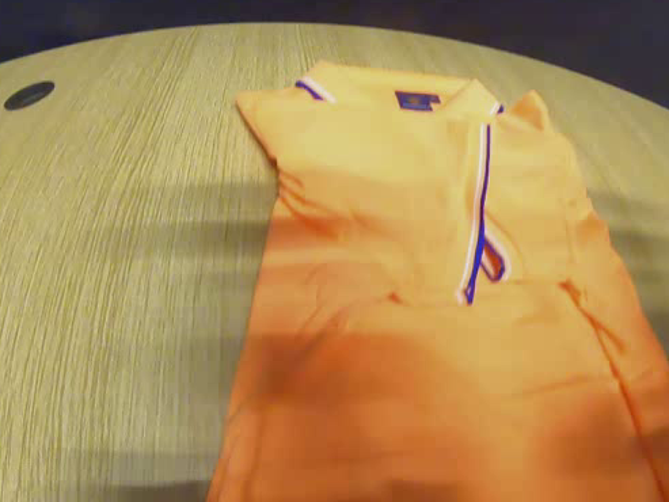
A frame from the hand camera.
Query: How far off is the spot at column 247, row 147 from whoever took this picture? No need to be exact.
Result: The depth is 31 cm.
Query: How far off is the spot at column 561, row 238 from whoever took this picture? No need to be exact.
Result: The depth is 27 cm.
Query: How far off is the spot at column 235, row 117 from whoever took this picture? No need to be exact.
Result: The depth is 33 cm.
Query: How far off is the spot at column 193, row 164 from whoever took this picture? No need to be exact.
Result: The depth is 29 cm.
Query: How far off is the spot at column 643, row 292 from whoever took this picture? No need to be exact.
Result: The depth is 27 cm.
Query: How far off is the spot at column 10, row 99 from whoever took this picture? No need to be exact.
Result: The depth is 36 cm.
